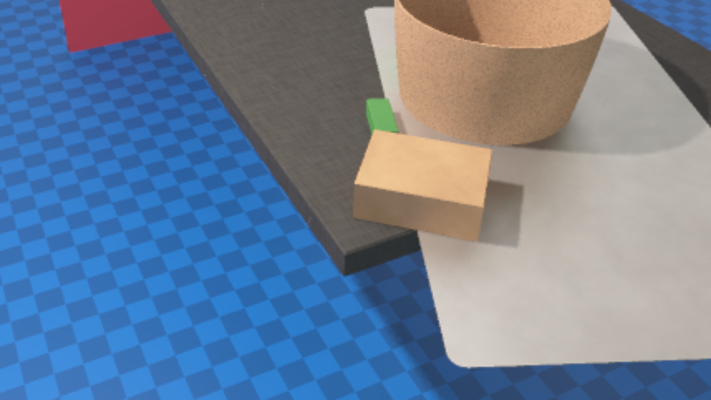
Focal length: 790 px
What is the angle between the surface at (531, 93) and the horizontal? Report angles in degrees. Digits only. 83
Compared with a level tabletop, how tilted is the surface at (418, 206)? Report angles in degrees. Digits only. 90
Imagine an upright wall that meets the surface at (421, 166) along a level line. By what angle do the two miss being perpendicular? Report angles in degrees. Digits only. 0
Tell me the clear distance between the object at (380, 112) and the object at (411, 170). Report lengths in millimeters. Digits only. 25
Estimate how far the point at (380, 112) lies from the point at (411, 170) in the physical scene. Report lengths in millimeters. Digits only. 124
